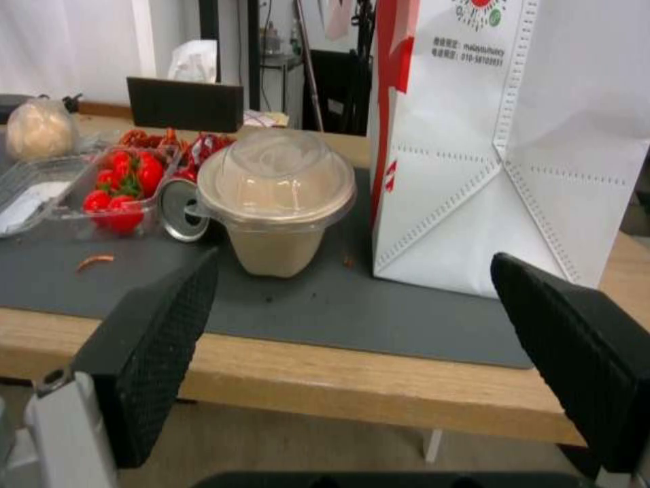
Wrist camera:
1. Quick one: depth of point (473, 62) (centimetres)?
~25.5 cm
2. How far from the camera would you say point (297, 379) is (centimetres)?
~22.2 cm
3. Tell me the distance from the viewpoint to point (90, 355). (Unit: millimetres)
~73 mm
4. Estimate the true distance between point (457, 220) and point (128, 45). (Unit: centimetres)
~79.4 cm
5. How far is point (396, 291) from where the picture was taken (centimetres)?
~30.5 cm
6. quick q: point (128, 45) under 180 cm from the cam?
yes
